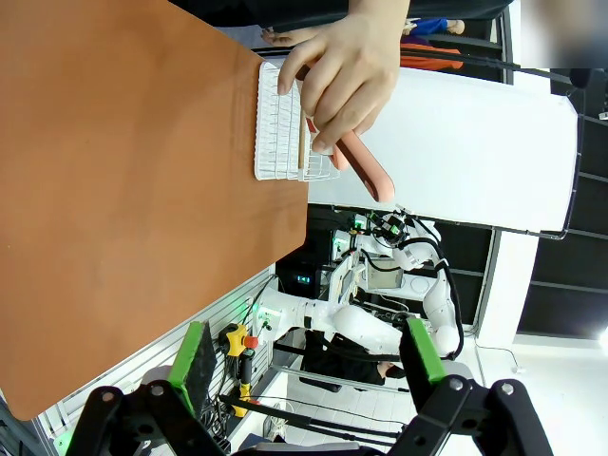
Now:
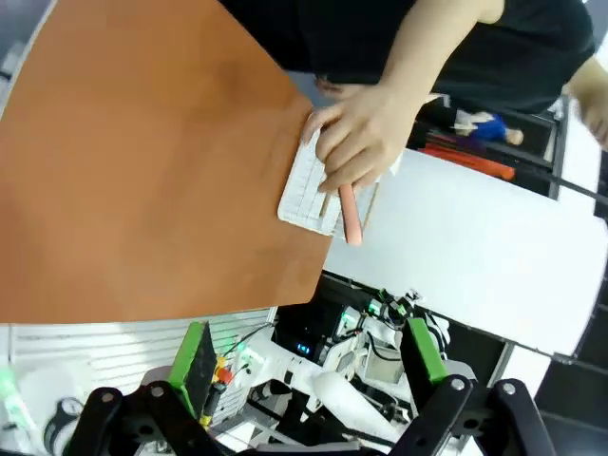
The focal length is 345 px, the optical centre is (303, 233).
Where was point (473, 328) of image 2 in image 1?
[461, 223]
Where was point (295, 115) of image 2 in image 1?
[247, 73]
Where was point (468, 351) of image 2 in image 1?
[460, 242]
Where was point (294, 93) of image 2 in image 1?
[240, 52]
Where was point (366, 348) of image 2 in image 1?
[362, 263]
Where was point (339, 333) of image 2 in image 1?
[335, 258]
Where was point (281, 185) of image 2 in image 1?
[251, 147]
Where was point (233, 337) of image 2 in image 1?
[246, 302]
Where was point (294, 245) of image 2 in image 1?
[278, 197]
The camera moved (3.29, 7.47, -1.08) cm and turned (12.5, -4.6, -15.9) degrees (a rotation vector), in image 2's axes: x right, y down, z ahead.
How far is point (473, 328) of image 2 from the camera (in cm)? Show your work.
Same point in image 1: (461, 223)
Lens distortion: too large to triangulate
Depth by eye ≈ 174.2 cm
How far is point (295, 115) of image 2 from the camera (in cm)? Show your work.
Same point in image 1: (247, 73)
Lens distortion: too large to triangulate
Depth by eye ≈ 83.1 cm
